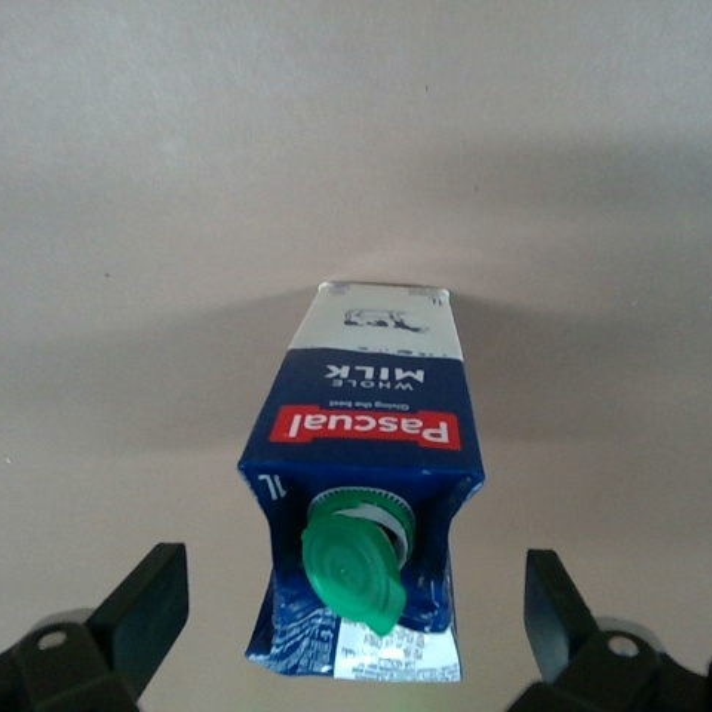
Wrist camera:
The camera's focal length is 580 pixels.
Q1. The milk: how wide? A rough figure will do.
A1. The width of the milk is 0.07 m.

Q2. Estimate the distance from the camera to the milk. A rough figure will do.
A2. Measured from the camera, the milk is 0.17 m away.

